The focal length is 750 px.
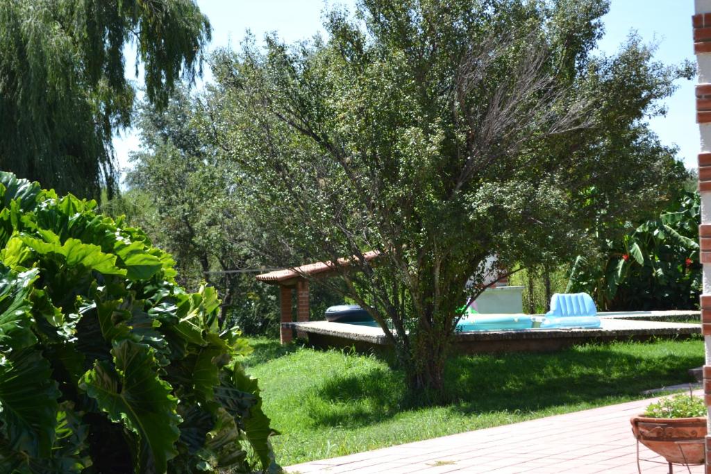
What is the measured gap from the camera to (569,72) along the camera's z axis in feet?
40.6

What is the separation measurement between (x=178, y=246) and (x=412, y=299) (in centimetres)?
1503

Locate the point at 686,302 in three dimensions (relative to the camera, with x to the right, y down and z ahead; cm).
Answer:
(1040, 207, 2359)

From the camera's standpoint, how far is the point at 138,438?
12.8 ft

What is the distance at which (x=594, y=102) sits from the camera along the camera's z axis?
11750 mm

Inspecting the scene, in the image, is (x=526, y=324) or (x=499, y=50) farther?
(x=526, y=324)

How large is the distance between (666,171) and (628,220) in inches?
38.8

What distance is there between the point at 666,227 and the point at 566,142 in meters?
12.2

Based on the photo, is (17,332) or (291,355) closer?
(17,332)

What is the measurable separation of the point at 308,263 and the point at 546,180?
532 cm

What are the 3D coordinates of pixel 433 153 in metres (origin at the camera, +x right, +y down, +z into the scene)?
(1.05, -1.13, 10.07)

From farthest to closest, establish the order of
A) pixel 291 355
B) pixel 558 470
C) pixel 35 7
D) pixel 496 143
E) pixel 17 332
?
1. pixel 291 355
2. pixel 35 7
3. pixel 496 143
4. pixel 558 470
5. pixel 17 332

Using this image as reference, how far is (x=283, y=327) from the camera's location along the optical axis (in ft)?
67.3

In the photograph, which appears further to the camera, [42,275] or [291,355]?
[291,355]

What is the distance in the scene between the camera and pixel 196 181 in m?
21.4

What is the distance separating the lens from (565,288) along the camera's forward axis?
25750mm

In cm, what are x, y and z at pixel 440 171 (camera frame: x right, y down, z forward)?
(125, -96, 1098)

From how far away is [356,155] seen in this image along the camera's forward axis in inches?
432

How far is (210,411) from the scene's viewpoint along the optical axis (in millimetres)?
4477

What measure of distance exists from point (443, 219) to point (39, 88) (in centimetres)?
854

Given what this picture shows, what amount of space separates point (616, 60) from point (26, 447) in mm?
11152

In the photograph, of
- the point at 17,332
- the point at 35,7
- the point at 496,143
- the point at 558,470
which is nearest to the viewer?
the point at 17,332

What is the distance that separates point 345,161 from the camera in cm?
1117
